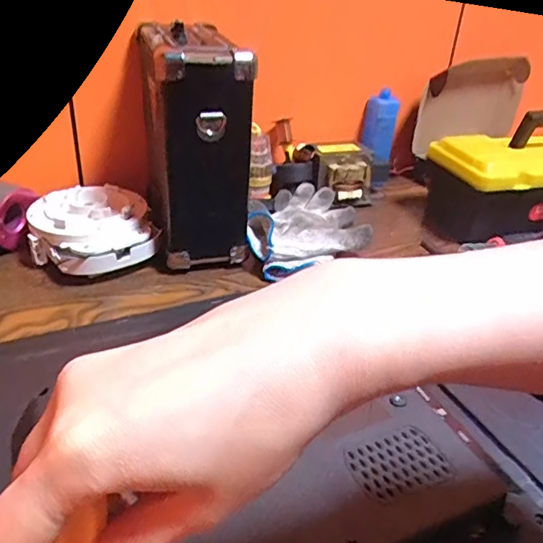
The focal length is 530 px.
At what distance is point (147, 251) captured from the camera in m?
0.611

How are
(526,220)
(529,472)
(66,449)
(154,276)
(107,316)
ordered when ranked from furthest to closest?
(526,220), (154,276), (107,316), (529,472), (66,449)

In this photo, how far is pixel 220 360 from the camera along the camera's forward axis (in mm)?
153

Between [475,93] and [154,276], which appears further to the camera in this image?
[475,93]

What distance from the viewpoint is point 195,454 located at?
145 mm

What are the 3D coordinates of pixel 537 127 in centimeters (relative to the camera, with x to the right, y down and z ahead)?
(34.3, -18.6, 68.9)

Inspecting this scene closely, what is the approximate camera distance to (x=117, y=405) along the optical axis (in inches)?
5.70

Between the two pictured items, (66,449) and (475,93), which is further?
(475,93)

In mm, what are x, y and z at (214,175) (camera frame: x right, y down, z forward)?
(-62, -104, 583)

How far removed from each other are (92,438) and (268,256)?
1.595ft

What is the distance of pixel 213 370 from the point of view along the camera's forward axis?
15.0 cm

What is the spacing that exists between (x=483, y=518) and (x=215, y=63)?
1.447 feet

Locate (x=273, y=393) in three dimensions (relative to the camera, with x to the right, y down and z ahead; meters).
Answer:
(0.000, 0.034, 0.149)

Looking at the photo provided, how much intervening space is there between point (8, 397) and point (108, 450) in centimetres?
30.1

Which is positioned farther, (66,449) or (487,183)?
(487,183)

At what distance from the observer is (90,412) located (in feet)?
0.473

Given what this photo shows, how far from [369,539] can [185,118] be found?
1.355 feet

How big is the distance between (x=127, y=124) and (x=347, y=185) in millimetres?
321

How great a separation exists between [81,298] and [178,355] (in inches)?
18.22

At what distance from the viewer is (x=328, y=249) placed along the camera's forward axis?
660 millimetres

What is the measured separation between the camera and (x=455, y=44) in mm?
969

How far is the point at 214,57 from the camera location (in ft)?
1.690

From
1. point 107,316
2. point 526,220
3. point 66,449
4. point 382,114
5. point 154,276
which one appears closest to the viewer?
point 66,449
